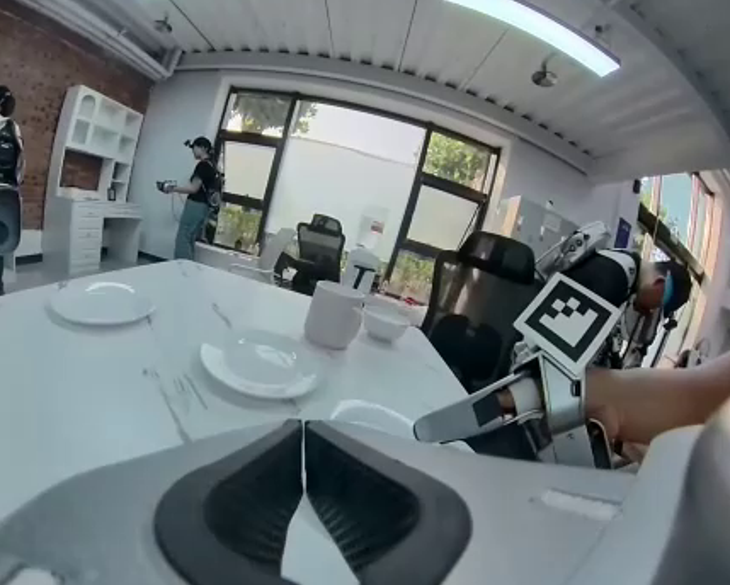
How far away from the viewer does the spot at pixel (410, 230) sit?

3.14 metres

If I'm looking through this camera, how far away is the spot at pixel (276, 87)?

2.59 metres

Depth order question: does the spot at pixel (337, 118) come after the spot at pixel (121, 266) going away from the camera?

yes

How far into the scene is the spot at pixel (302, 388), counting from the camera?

0.26 metres

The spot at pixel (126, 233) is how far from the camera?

2.23 metres

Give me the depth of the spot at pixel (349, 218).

3.05 metres

